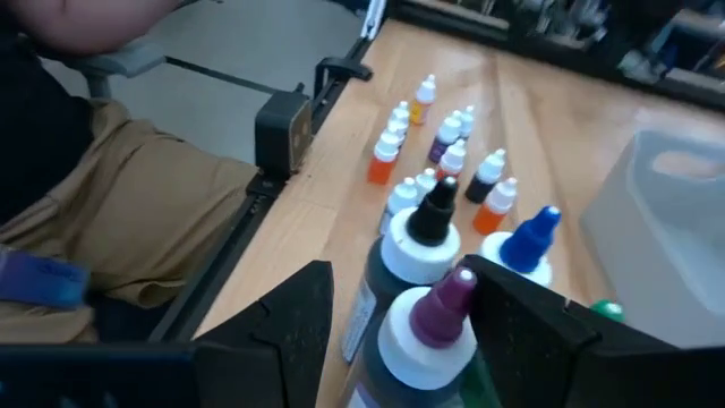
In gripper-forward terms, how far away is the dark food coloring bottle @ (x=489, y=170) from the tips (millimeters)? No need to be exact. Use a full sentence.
The fingertips would draw even with the dark food coloring bottle @ (x=489, y=170) after a forward move of 178 mm.
